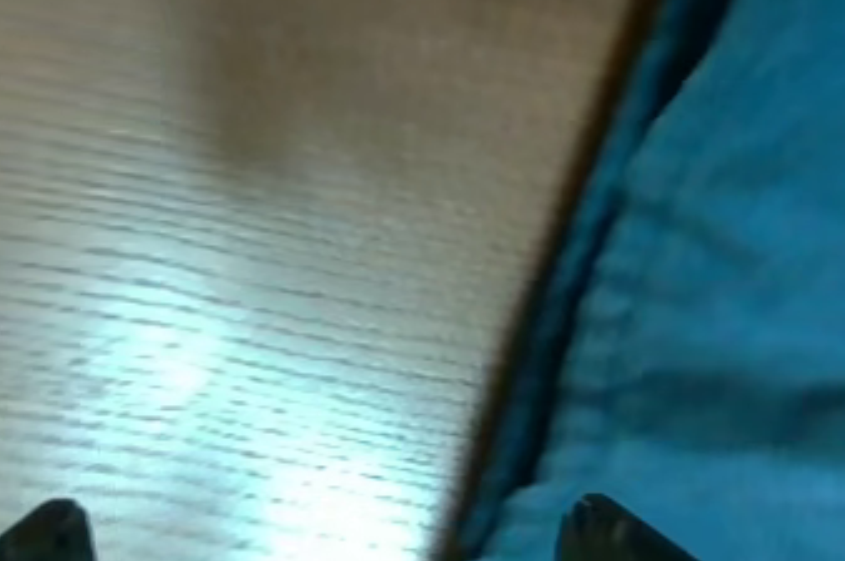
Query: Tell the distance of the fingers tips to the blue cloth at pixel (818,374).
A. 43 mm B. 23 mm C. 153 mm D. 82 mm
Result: C
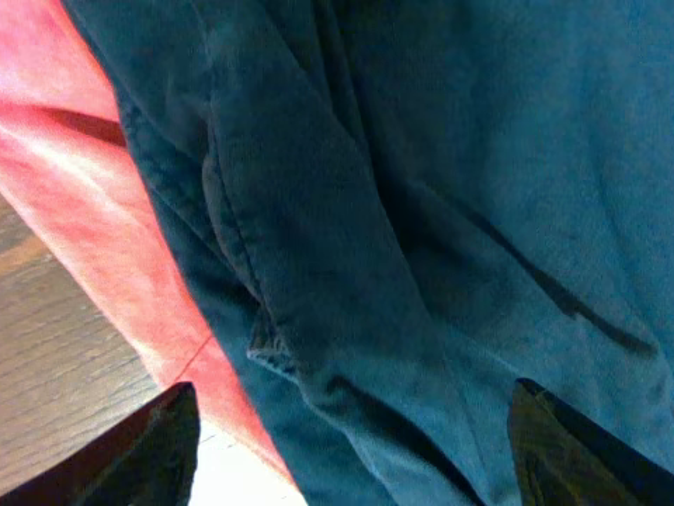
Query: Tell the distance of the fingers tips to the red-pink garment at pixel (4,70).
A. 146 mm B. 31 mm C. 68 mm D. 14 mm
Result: A
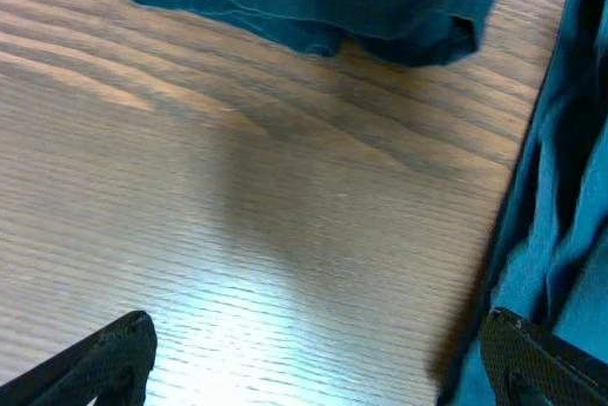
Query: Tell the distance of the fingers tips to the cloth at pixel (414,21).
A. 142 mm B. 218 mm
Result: A
